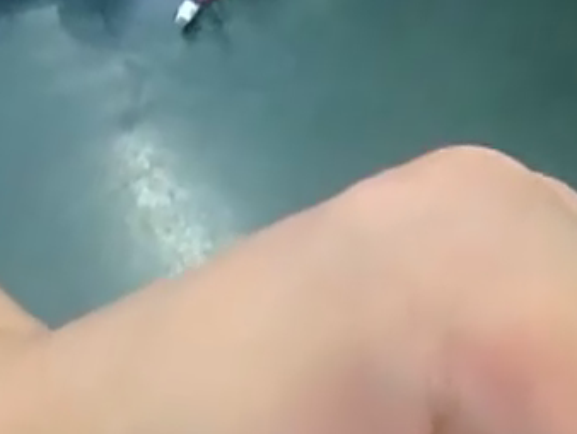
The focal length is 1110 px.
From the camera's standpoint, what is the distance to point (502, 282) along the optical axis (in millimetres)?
84

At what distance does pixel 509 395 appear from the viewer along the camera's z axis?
0.277 feet

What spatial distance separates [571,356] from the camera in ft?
0.276

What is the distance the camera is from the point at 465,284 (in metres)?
0.084

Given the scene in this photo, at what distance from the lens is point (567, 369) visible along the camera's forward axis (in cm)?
8.4

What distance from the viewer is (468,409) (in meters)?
0.086
